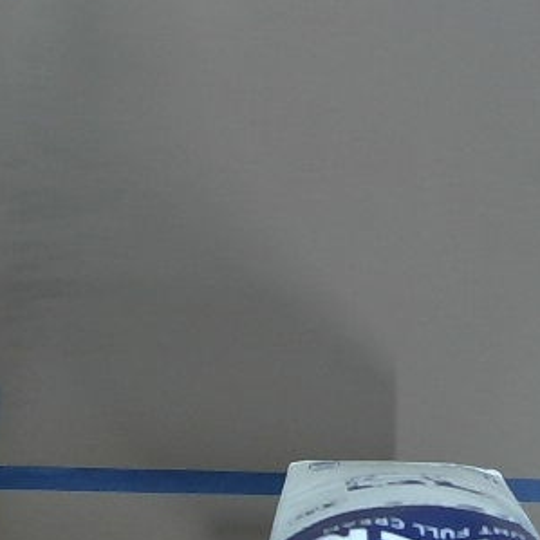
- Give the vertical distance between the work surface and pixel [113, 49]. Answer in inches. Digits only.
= 0.0
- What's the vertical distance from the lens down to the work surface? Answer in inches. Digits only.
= 14.1
